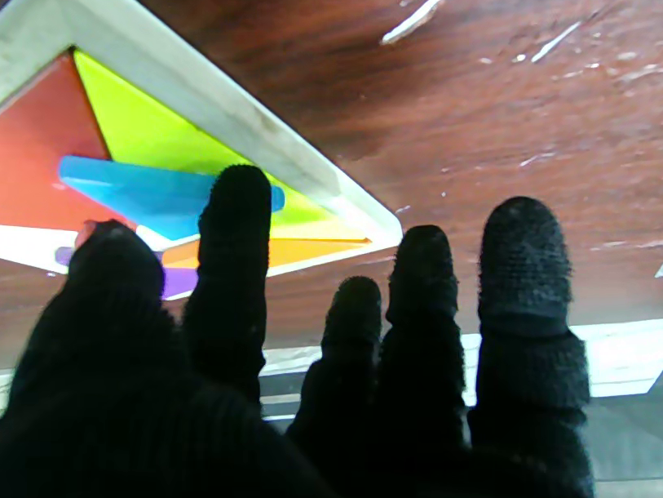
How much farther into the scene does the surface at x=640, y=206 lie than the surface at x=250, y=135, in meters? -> approx. 0.089 meters
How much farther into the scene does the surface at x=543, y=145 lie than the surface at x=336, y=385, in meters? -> approx. 0.045 meters
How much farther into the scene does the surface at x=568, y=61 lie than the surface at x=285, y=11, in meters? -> approx. 0.025 meters
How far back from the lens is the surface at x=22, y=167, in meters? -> approx. 0.135 meters
